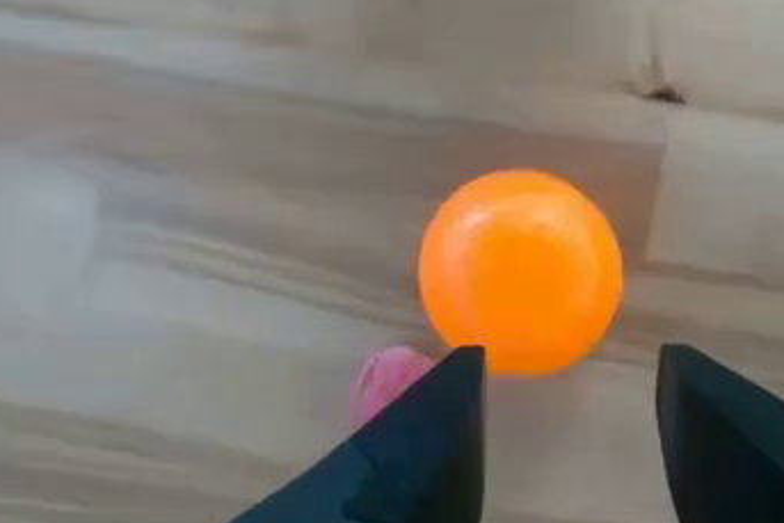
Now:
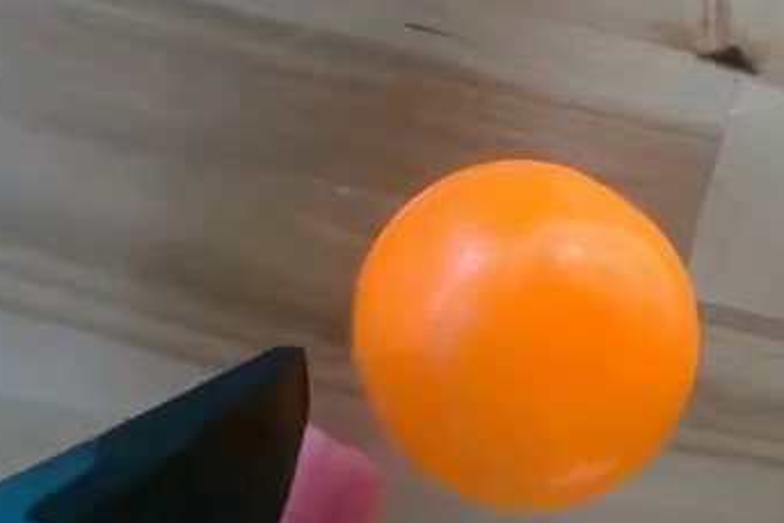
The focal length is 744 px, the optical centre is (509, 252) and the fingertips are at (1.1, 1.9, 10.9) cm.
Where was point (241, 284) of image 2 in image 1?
[378, 266]
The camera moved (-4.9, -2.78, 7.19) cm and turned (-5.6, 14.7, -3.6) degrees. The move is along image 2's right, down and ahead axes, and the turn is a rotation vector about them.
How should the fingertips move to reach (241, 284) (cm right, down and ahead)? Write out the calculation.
In image 1: (378, 266)
Lens distortion: small
With the camera's turn undone = (378, 266) rotated by (5.6, -14.7, 3.6) degrees = (168, 176)
Parallax in y = 176 − 284 = -108 px
Pixels from centre = 176 − 252 = -76 px
Depth = (focal length × move down − pixels from centre × move ahead) ÷ parallax = (744 × (-2.78) − (-76) × 7.19) ÷ (-108) = (-2068.32 − (-546.44)) ÷ (-108) = -1521.88 ÷ (-108) = 14.1 cm
Right of the camera = (x − centre x) × depth ÷ focal length = (241 − 509) × 14.1 ÷ 744 = -5.1 cm
Down from the camera = (y − centre y) × depth ÷ focal length = (284 − 252) × 14.1 ÷ 744 = 0.6 cm
Offset = (right, down, depth) − fingertips = (-5.1, 0.6, 14.1) − (1.1, 1.9, 10.9) = (-6.2, -1.3, 3.2) cm
Would closing now pinch that exact spot? no
